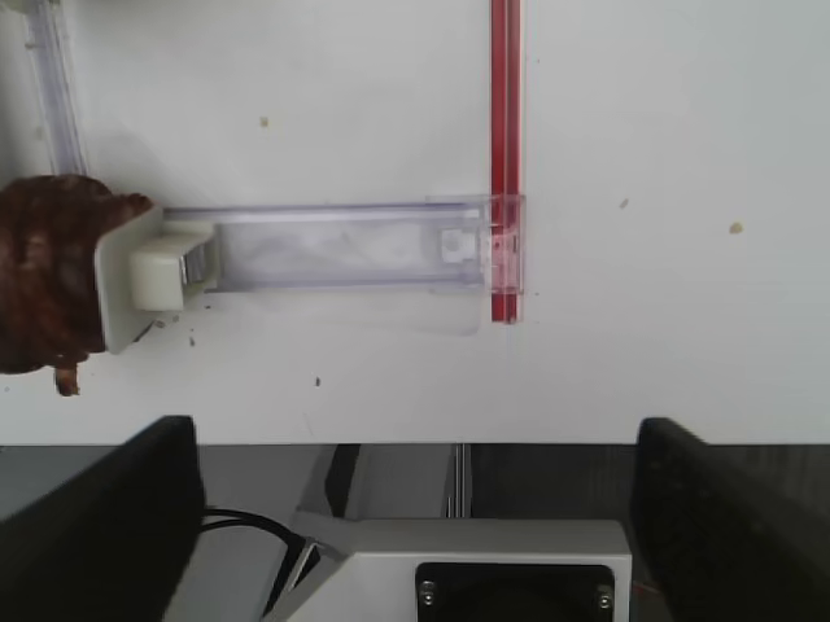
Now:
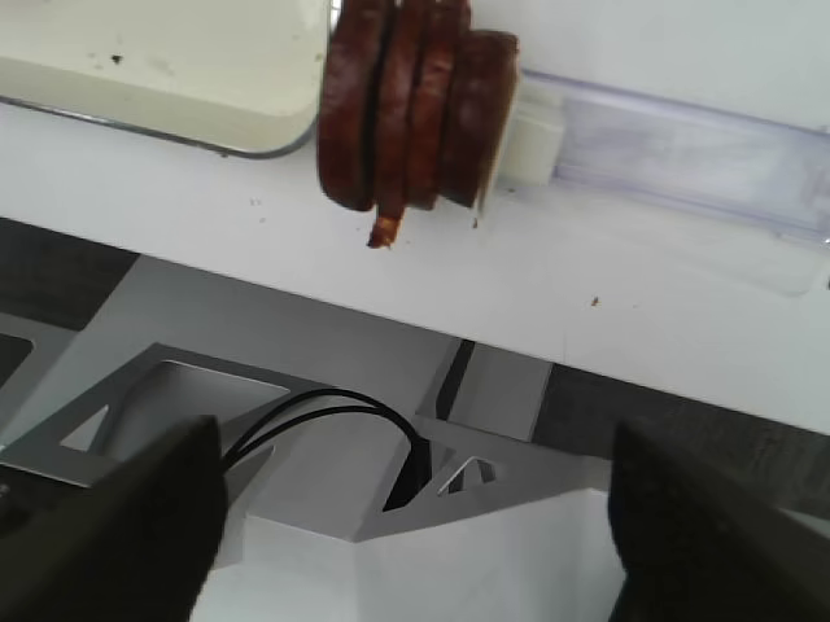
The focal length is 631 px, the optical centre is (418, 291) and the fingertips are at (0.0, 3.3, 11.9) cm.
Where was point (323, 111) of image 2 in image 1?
out of view
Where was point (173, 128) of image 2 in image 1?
out of view
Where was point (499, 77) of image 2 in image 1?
[86, 238]
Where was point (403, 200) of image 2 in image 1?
[61, 352]
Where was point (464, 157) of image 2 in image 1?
[78, 308]
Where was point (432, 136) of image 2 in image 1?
[45, 299]
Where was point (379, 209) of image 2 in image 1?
[48, 364]
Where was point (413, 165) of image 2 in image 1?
[45, 325]
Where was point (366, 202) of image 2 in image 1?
[29, 364]
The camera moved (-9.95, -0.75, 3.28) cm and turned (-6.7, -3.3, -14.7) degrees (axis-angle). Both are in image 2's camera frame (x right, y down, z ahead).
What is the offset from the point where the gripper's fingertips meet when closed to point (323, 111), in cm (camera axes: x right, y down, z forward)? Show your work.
In image 1: out of view, so can't triangulate
Estimated depth ≈ 15.5 cm
Right of the camera = (x − centre x) × depth ÷ focal length = (323 − 418) × 15.5 ÷ 631 = -2.3 cm
Down from the camera = (y − centre y) × depth ÷ focal length = (111 − 291) × 15.5 ÷ 631 = -4.4 cm
Offset = (right, down, depth) − fingertips = (-2.3, -4.4, 15.5) − (0.0, 3.3, 11.9) = (-2.3, -7.7, 3.6) cm
Between the fingers? no
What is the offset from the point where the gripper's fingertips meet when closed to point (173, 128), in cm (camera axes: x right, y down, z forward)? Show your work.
In image 1: out of view, so can't triangulate
Estimated depth ≈ 22.1 cm
Right of the camera = (x − centre x) × depth ÷ focal length = (173 − 418) × 22.1 ÷ 631 = -8.6 cm
Down from the camera = (y − centre y) × depth ÷ focal length = (128 − 291) × 22.1 ÷ 631 = -5.7 cm
Offset = (right, down, depth) − fingertips = (-8.6, -5.7, 22.1) − (0.0, 3.3, 11.9) = (-8.6, -9.0, 10.2) cm
Between the fingers? no
